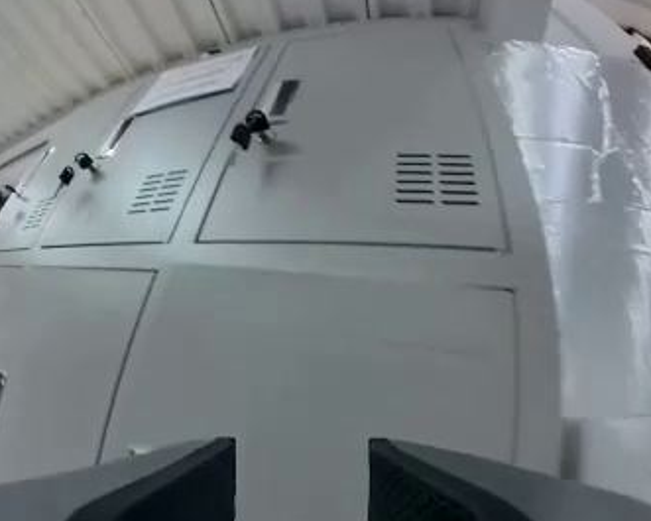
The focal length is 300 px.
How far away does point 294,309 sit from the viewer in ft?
0.640

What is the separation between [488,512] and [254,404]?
5.85 inches

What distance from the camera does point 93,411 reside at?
0.188m

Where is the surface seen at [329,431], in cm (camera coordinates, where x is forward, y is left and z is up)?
(15.2, -0.3, -9.6)

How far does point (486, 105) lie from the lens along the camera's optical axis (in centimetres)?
28.5

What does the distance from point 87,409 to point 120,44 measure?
2032 mm

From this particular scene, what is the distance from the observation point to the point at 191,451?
0.239 ft

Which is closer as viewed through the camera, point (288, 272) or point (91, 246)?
point (288, 272)

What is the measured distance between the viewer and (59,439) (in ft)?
0.584

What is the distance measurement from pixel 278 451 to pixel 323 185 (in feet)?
0.686

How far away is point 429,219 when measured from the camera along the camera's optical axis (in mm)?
221

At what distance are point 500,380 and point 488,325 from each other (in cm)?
3.4

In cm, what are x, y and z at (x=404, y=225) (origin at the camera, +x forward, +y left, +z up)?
(22.2, -5.9, 2.7)

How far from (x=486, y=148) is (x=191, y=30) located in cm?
174.7

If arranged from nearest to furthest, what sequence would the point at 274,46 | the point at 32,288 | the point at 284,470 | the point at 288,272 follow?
the point at 284,470 < the point at 288,272 < the point at 32,288 < the point at 274,46

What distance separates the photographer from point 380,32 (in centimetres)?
42.0

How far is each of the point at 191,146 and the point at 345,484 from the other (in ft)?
1.244

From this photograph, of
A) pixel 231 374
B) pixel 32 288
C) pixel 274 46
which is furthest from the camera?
pixel 274 46

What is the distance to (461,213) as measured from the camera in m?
0.219

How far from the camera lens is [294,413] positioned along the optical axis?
159mm

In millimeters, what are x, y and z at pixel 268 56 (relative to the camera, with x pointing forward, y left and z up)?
(440, 88, 338)

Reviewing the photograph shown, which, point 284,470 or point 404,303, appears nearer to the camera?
point 284,470

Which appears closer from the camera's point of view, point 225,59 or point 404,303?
point 404,303
